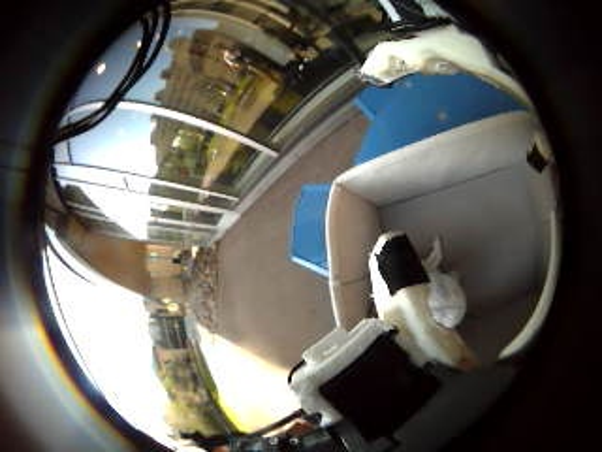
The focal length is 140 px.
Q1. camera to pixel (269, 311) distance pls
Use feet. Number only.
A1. 5.5

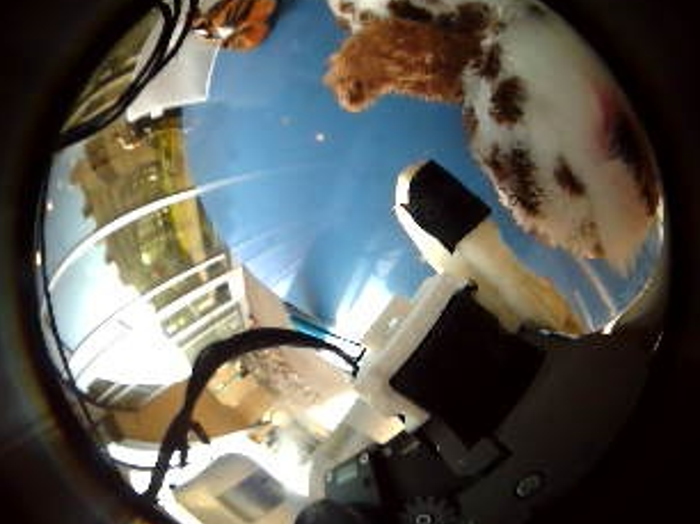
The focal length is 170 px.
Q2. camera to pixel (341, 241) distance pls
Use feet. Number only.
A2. 0.5

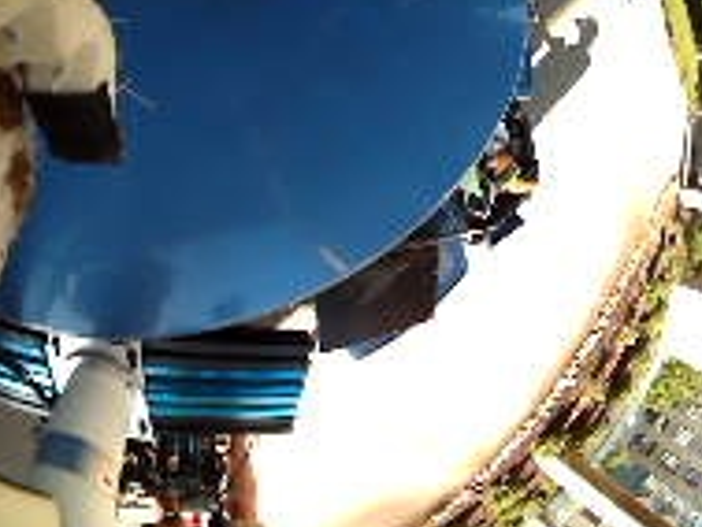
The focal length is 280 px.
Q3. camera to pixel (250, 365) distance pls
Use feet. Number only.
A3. 1.1

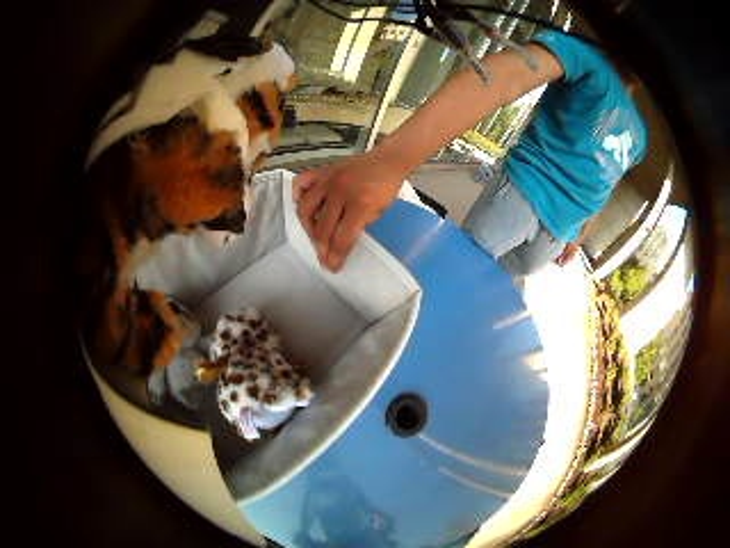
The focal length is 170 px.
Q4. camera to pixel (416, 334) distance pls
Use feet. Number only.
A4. 0.9

